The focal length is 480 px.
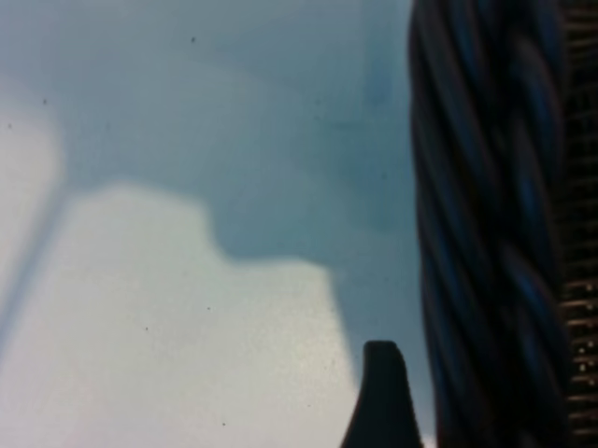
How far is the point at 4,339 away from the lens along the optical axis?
0.395 feet

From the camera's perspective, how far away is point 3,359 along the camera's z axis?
0.121 m

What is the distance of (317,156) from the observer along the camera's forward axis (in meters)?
0.112

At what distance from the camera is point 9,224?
0.374 ft

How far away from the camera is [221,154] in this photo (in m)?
0.112

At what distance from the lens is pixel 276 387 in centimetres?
12.5

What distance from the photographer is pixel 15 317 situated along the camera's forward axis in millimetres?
120

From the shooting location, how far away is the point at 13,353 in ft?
0.400
